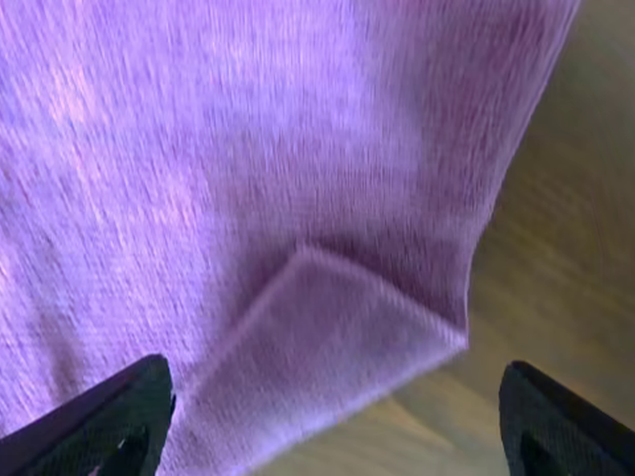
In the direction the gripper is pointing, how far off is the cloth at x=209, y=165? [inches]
Along the tool axis, the cloth sits beyond the tool tip by 2.5 in.
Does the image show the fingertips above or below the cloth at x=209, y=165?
The fingertips appear below the cloth at x=209, y=165 in the image.
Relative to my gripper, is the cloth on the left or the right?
Horizontally, the cloth is offset from the gripper to the left.
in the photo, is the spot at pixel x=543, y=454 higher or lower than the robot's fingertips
The spot at pixel x=543, y=454 is lower in the photo.
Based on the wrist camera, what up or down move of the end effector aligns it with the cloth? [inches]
The up/down offset of the cloth from the tool axis, in the tool frame, is 1.4 in up.
